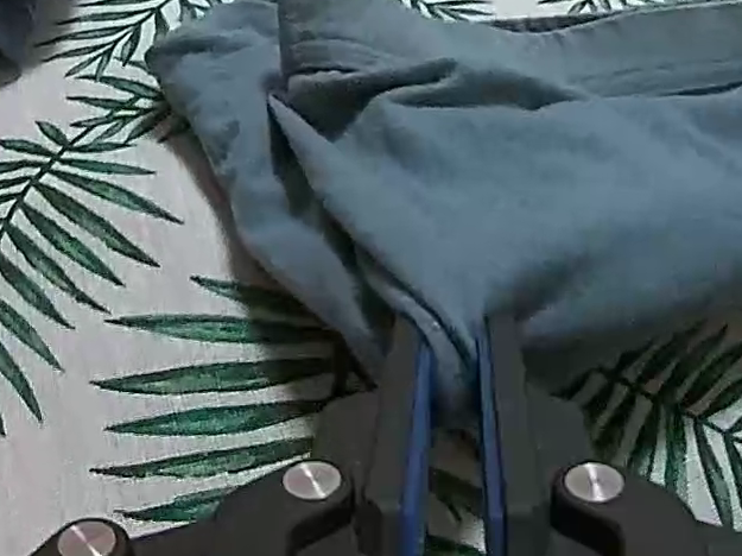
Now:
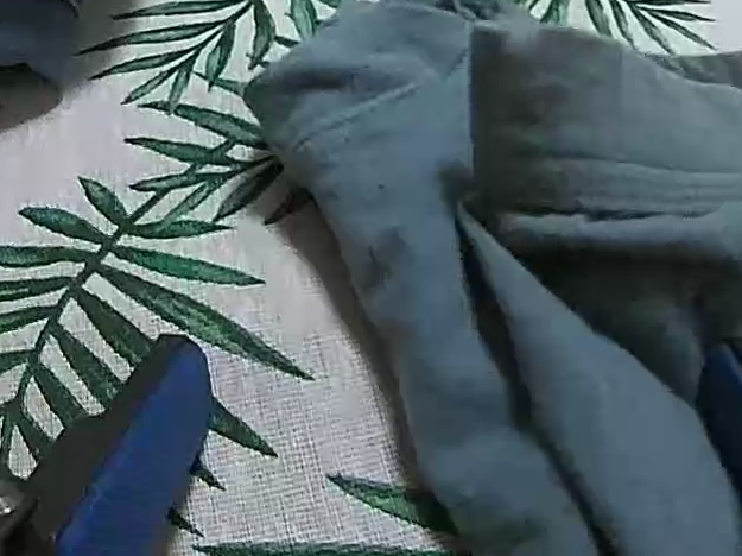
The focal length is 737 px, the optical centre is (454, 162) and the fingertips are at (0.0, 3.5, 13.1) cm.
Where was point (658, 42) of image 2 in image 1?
[436, 19]
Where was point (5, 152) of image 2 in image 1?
out of view
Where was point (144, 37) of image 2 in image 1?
[77, 35]
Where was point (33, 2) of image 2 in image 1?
[4, 8]
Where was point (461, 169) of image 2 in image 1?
[273, 74]
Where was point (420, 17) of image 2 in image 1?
[260, 8]
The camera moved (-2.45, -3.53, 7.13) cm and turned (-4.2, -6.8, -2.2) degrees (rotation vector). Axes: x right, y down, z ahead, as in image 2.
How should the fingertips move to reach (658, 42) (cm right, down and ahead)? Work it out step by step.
Match in image 1: (436, 19)
Lens distortion: small
Corrected for the turn = (436, 19) rotated by (4.2, 6.8, 2.2) degrees = (531, -38)
Parallax in x = 531 - 658 = -127 px
Pixels from centre = 531 - 454 = 77 px
Depth = (focal length × move right - pixels from centre × move ahead) / parallax = (737 × (-2.45) - 77 × 7.13) / (-127) = (-1805.65 - 549.01) / (-127) = -2354.66 / (-127) = 18.5 cm
Right of the camera ≈ 5.3 cm
Down from the camera ≈ -3.1 cm
From the fingertips = (right, down, depth) - fingertips = (5.3, -3.1, 18.5) - (0.0, 3.5, 13.1) = (5.3, -6.6, 5.4) cm
Between the fingers? no
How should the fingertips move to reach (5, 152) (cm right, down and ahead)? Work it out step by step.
Match in image 1: out of view, so can't triangulate
Estimated depth ≈ 14.1 cm
Right of the camera ≈ -9.9 cm
Down from the camera ≈ -0.2 cm
From the fingertips = (right, down, depth) - fingertips = (-9.9, -0.2, 14.1) - (0.0, 3.5, 13.1) = (-9.9, -3.7, 1.0) cm
Between the fingers? no
